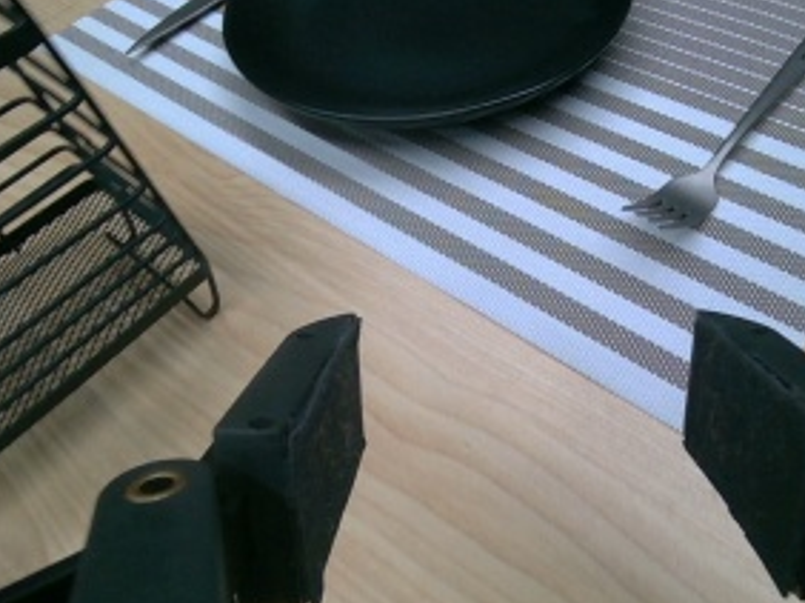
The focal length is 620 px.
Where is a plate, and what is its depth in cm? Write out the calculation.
Pixel: (429, 38)
Edge pixels: (226, 50), (603, 50)
Apparent span = 603 − 226 = 377 px
True span ≈ 18.4 cm
Depth = focal length × true span ÷ apparent span = 620 × 18.4 ÷ 377 = 30.3 cm
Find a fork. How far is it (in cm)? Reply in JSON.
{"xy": [735, 127], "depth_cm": 28.6}
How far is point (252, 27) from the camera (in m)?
0.325
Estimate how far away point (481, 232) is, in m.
0.265
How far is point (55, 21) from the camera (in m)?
0.387
